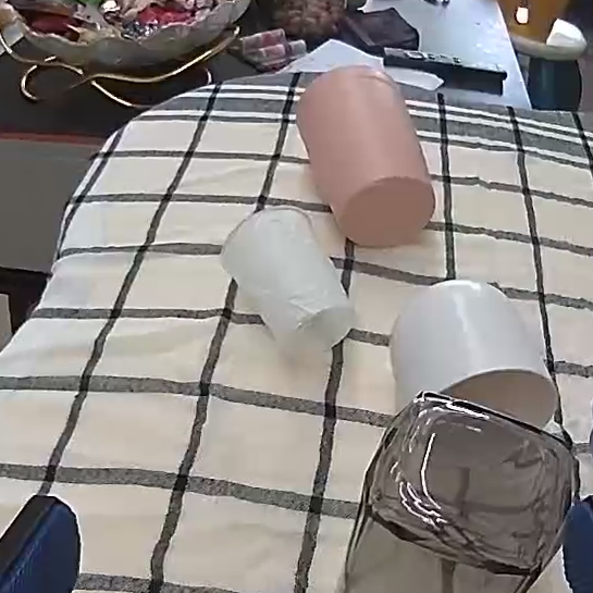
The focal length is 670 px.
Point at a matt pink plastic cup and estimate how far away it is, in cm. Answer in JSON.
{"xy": [368, 160], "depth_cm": 37.3}
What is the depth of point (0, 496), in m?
0.268
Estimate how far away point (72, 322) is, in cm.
34.4
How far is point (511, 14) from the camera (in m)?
1.318
